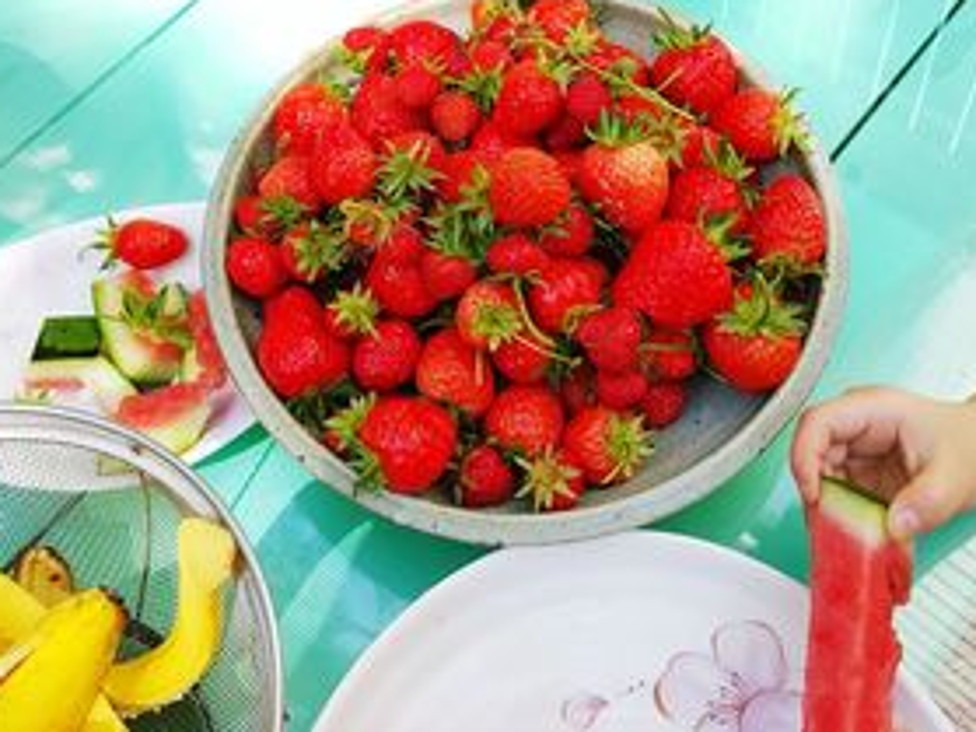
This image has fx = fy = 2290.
the plate with watermelon piece at [110, 327] range from camera: 112.5 centimetres.
the metal bowl at [680, 443] physical width: 27.4 centimetres.
